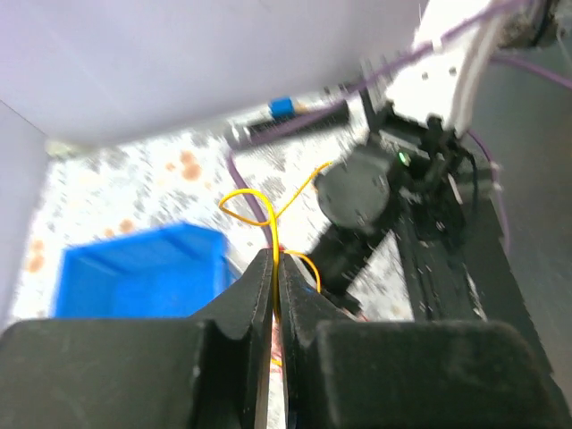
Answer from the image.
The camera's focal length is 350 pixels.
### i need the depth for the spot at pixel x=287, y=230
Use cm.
around 58.1 cm

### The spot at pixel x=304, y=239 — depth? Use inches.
around 22.3 in

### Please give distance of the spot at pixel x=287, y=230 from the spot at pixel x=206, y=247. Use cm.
around 13.3 cm

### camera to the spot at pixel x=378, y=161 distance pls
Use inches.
around 10.6 in

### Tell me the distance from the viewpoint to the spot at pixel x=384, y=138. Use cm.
around 33.9 cm

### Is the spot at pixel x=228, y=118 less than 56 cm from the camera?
no

